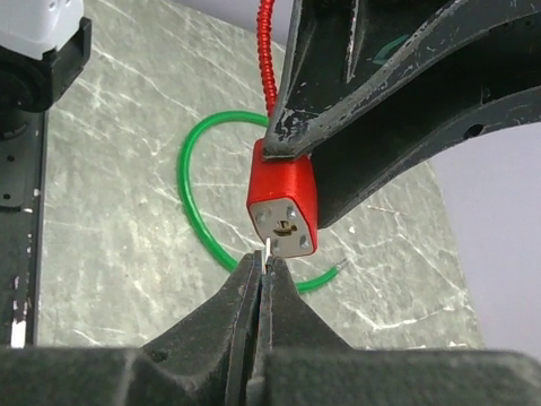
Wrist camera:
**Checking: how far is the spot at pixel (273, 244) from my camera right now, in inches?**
6.8

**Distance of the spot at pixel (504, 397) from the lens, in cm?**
3.1

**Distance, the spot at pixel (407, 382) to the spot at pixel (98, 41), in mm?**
644

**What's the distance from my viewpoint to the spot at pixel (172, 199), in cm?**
57.4

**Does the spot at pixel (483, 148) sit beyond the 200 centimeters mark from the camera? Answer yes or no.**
No

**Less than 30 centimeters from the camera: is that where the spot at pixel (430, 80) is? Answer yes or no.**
Yes

